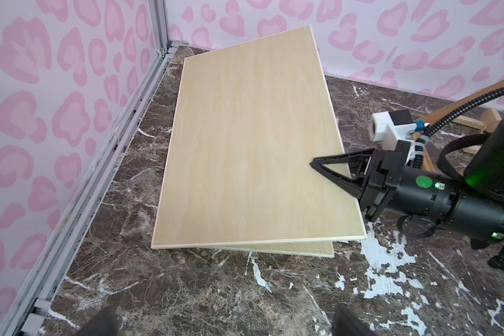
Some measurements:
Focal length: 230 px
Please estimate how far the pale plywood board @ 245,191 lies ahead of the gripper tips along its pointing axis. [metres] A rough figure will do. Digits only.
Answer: 0.24
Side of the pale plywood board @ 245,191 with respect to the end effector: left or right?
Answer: right
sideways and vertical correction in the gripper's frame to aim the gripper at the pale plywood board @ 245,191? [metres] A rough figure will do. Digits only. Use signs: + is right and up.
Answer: [0.03, -0.07]
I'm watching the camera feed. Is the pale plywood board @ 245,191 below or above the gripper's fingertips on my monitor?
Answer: above
